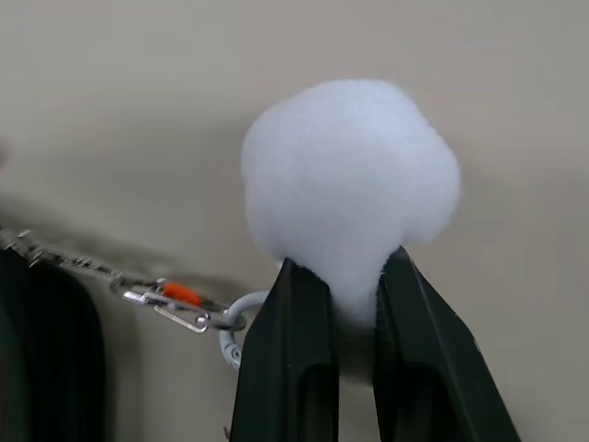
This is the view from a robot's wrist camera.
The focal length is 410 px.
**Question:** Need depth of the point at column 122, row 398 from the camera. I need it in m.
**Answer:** about 0.110 m

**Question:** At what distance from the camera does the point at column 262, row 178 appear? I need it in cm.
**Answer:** about 7.9 cm

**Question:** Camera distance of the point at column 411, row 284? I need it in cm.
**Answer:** about 6.7 cm

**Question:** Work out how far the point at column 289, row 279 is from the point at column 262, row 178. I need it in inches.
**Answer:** about 0.9 in

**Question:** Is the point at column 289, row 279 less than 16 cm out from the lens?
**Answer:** yes

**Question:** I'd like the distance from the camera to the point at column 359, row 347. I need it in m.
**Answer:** about 0.072 m

